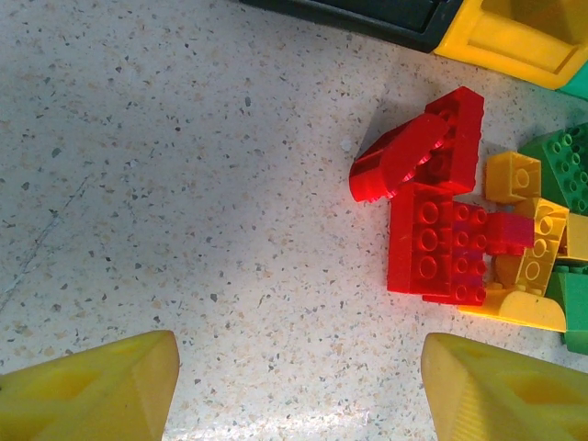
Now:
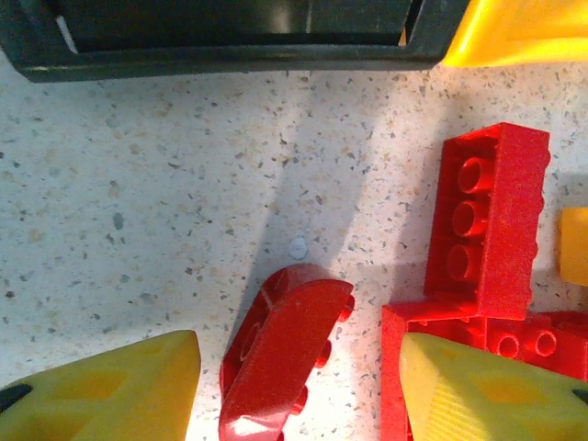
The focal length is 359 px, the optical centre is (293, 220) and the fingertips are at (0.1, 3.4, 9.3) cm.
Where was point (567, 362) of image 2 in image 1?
[492, 231]
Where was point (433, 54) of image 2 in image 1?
[432, 43]
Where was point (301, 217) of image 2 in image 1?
[349, 127]
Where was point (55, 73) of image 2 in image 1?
out of view
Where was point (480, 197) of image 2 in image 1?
[449, 130]
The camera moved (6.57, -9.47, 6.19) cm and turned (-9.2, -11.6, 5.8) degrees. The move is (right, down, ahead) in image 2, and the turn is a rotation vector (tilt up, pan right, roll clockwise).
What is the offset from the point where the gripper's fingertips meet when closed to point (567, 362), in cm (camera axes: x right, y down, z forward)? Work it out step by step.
In image 1: (492, 231)
Lens distortion: small
With the camera's turn undone = (492, 231) rotated by (9.2, 11.6, -5.8) degrees = (601, 142)
Disparity in y = 142 - 362 = -220 px
Pixels from centre = 142 - 220 = -78 px
Depth = (focal length * move down - pixels from centre * move ahead) / disparity = (359 * (-9.47) - (-78) * 6.19) / (-220) = (-3399.73 - (-482.82)) / (-220) = -2916.91 / (-220) = 13.3 cm
Right of the camera ≈ 10.3 cm
Down from the camera ≈ 5.4 cm
From the fingertips = (right, down, depth) - fingertips = (10.3, 5.4, 13.3) - (0.1, 3.4, 9.3) = (10.2, 2.0, 4.0) cm
Would closing now pinch that exact spot? no
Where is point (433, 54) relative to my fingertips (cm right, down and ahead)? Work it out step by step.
In image 1: (432, 43)
Lens distortion: small
With the camera's turn undone = (432, 43) rotated by (9.2, 11.6, -5.8) degrees = (519, -83)
Disparity in y = -83 - 54 = -137 px
Pixels from centre = -83 - 220 = -303 px
Depth = (focal length * move down - pixels from centre * move ahead) / disparity = (359 * (-9.47) - (-303) * 6.19) / (-137) = (-3399.73 - (-1875.57)) / (-137) = -1524.16 / (-137) = 11.1 cm
Right of the camera = (x - centre x) * depth / focal length = (433 - 293) * 11.1 / 359 = 4.3 cm
Down from the camera = (y - centre y) * depth / focal length = (54 - 220) * 11.1 / 359 = -5.1 cm
From the fingertips = (right, down, depth) - fingertips = (4.3, -5.1, 11.1) - (0.1, 3.4, 9.3) = (4.2, -8.5, 1.8) cm
Would closing now pinch that exact spot? no
